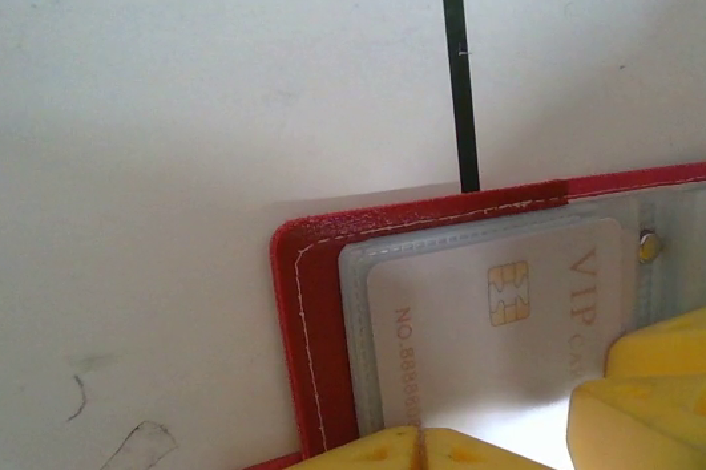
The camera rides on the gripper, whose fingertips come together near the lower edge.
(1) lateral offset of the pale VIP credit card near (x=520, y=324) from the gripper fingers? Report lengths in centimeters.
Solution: Centering the tool tip on the pale VIP credit card near (x=520, y=324) calls for a sideways translation of 1.9 cm right.
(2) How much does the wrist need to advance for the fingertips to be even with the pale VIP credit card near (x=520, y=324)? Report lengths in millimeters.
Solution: Projected onto the approach axis, the distance from the fingertips to the pale VIP credit card near (x=520, y=324) comes to 15 mm.
